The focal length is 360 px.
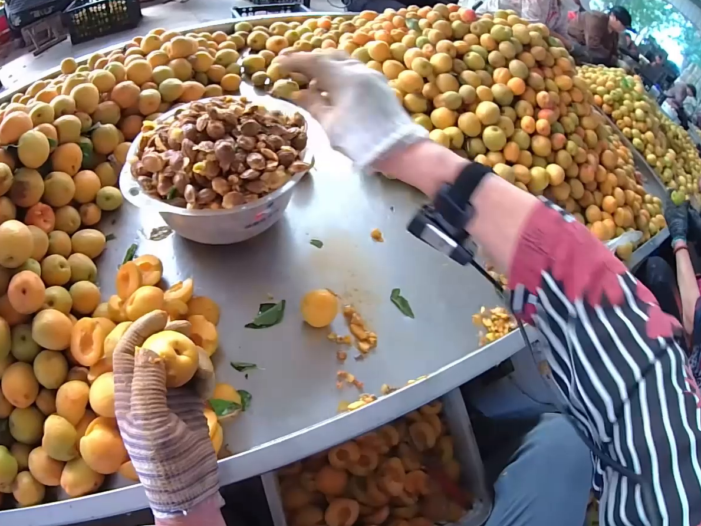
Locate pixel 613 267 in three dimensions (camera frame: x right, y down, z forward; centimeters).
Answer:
(19.2, -0.5, 21.1)

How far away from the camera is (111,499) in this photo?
0.245 m

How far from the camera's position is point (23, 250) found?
11.62 inches

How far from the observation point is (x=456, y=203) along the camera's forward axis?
0.940 ft

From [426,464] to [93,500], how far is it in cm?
50.1

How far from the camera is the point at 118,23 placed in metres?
1.616

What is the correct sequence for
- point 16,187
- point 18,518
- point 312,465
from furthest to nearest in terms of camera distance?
point 312,465, point 16,187, point 18,518

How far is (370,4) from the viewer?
1206 millimetres

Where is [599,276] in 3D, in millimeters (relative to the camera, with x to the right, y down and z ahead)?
(181, 3, 215)

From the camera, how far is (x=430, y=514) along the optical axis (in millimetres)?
485

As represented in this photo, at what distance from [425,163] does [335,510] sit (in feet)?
1.606

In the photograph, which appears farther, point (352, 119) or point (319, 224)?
point (319, 224)

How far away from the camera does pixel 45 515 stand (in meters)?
0.202

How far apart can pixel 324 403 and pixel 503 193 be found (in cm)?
30.3

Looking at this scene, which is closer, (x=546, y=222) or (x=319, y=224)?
(x=546, y=222)

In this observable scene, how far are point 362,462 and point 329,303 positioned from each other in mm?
262

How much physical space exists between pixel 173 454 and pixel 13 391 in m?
0.256

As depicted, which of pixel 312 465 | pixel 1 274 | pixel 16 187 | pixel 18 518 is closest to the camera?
pixel 18 518

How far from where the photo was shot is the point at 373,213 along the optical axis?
1.952 feet

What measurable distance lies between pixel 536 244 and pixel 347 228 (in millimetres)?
346

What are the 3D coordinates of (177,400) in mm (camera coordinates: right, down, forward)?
(-137, 109, 250)

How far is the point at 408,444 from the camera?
21.56 inches
